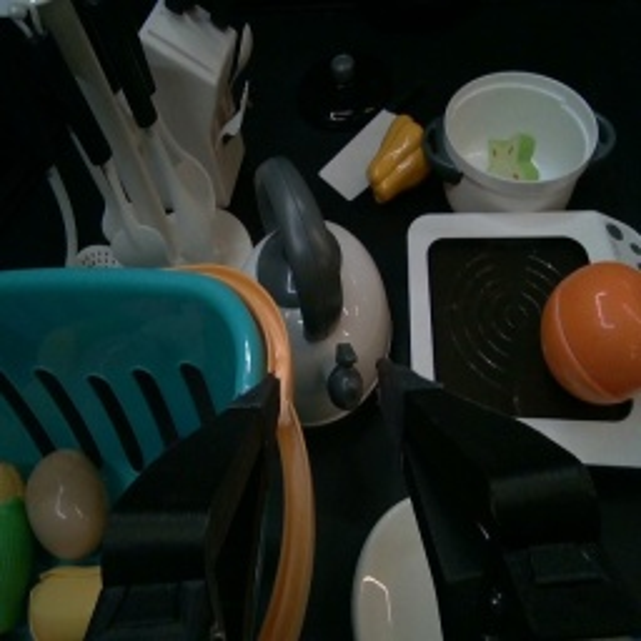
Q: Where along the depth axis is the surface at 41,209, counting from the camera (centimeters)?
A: 48.6 centimeters
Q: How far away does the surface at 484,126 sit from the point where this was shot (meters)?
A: 0.394 meters
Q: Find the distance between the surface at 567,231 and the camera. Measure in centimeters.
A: 31.2 centimeters
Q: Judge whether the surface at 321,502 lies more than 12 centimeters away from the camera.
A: Yes
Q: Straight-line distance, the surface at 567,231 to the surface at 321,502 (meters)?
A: 0.250 meters
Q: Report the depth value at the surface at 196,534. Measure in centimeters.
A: 7.0 centimeters
